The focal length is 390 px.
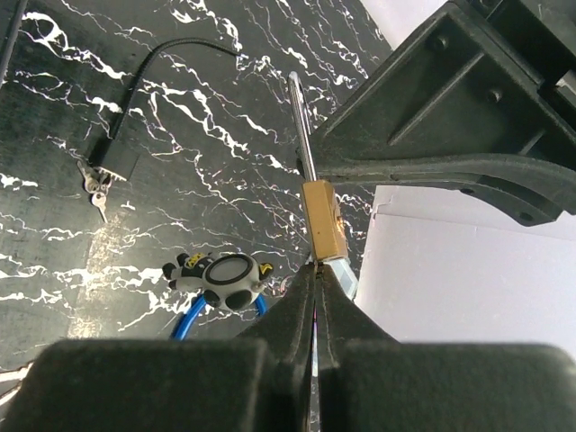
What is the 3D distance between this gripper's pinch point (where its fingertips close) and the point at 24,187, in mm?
318

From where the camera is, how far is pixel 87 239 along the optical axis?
1.315 feet

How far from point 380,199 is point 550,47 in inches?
30.68

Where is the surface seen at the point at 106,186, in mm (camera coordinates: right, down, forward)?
(-180, -29, 404)

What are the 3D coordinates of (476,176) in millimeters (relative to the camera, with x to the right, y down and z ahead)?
(82, -17, 162)

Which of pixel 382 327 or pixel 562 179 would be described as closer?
pixel 562 179

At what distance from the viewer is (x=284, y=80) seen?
60.8cm

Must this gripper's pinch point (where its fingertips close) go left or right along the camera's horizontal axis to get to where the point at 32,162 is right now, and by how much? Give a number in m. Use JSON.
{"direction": "left", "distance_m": 0.233}

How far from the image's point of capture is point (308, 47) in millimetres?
646

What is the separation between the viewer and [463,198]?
2.608ft

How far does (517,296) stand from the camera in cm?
69.3

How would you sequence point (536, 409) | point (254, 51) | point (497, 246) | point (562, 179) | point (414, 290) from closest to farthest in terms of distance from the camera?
point (536, 409) → point (562, 179) → point (254, 51) → point (497, 246) → point (414, 290)

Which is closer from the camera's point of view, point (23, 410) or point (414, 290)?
point (23, 410)

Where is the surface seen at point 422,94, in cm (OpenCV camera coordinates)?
(5.3, -4.8, 15.0)

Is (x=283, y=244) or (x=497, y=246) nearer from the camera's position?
(x=283, y=244)

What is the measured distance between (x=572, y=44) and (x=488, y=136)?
0.135ft

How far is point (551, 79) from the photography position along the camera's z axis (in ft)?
0.446

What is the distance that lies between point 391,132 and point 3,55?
34.4cm

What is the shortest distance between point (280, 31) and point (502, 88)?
1.683ft

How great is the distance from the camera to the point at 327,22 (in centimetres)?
68.1

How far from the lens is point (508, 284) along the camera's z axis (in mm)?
707

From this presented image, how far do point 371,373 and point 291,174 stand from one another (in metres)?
0.616

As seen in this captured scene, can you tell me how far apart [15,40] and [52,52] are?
27 mm

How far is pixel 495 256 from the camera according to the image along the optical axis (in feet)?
2.402

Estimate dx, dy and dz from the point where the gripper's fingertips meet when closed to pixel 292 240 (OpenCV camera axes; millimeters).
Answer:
(-2, 21, 511)

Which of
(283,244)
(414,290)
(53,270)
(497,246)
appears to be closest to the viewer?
(53,270)

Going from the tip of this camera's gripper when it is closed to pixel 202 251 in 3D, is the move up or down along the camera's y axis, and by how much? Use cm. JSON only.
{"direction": "down", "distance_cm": 2.5}
